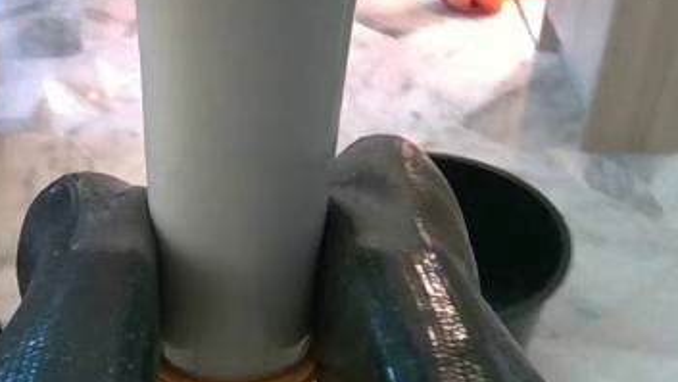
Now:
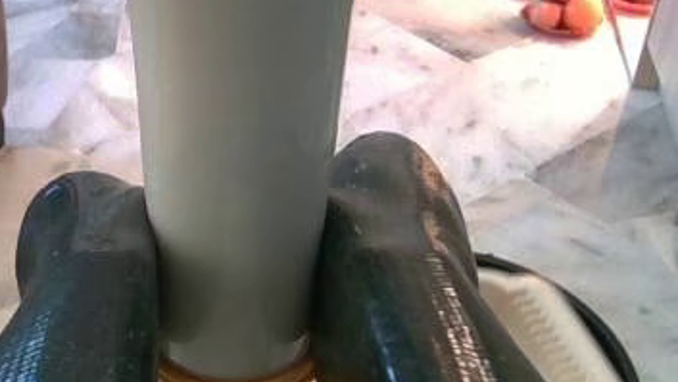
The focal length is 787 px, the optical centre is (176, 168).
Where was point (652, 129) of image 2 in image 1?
[556, 81]
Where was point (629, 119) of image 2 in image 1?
[537, 75]
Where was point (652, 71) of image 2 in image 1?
[552, 36]
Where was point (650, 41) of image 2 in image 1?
[548, 12]
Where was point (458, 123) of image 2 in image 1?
[395, 87]
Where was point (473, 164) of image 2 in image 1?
[412, 117]
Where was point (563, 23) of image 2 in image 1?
[475, 2]
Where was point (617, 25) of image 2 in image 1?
[520, 2]
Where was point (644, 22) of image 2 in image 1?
out of view
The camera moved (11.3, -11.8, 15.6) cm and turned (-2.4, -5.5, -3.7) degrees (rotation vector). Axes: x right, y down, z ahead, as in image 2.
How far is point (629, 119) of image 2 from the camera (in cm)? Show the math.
Match in image 1: (537, 75)
Lens distortion: small
Corrected for the turn = (537, 75) rotated by (2.4, 5.5, 3.7) degrees = (642, 63)
Parallax in y = 63 - 119 = -56 px
Pixels from centre = 63 - 168 = -105 px
Depth = (focal length × move down - pixels from centre × move ahead) / parallax = (787 × (-11.8) - (-105) × 15.6) / (-56) = (-9286.6 - (-1638)) / (-56) = -7648.6 / (-56) = 136.6 cm
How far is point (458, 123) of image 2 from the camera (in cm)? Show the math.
Match in image 1: (395, 87)
Lens distortion: small
Corrected for the turn = (395, 87) rotated by (2.4, 5.5, 3.7) degrees = (486, 68)
Parallax in y = 68 - 123 = -55 px
Pixels from centre = 68 - 168 = -100 px
Depth = (focal length × move down - pixels from centre × move ahead) / parallax = (787 × (-11.8) - (-100) × 15.6) / (-55) = (-9286.6 - (-1560)) / (-55) = -7726.6 / (-55) = 140.5 cm
